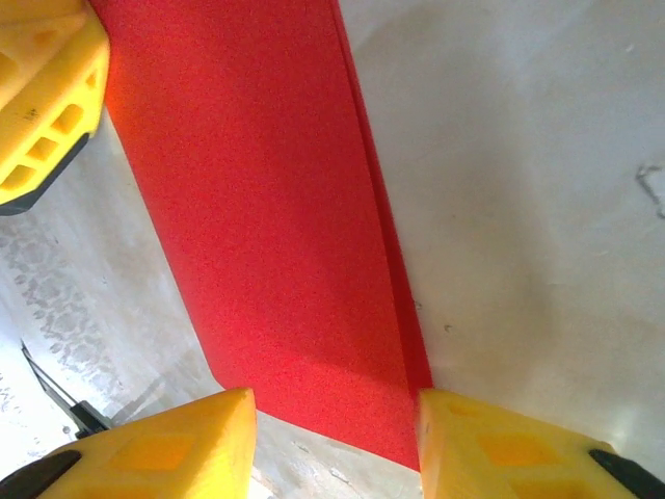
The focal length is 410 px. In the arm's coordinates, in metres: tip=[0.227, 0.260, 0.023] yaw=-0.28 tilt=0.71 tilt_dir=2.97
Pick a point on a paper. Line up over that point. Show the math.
Paper: at (260, 208)
Spot straight below the gripper: (369, 375)
Gap right in the picture ≈ -0.035 m
Gap up in the picture ≈ 0.036 m
Picture right, in the arm's axes = (cos(yaw), sin(yaw)) = (cos(-0.28), sin(-0.28)) = (0.961, -0.276)
Picture up, in the arm's axes = (-sin(yaw), cos(yaw)) = (0.276, 0.961)
Move = gap right × picture right + gap up × picture up = -0.035 × (0.961, -0.276) + 0.036 × (0.276, 0.961) = (-0.024, 0.044) m
Goal = tip + move = (0.227, 0.260) + (-0.024, 0.044) = (0.203, 0.304) m
Length of the move = √((-0.024)² + 0.044²) = 0.050 m
Already lined up (within 0.02 m)? 0.050 ≥ 0.02, so no
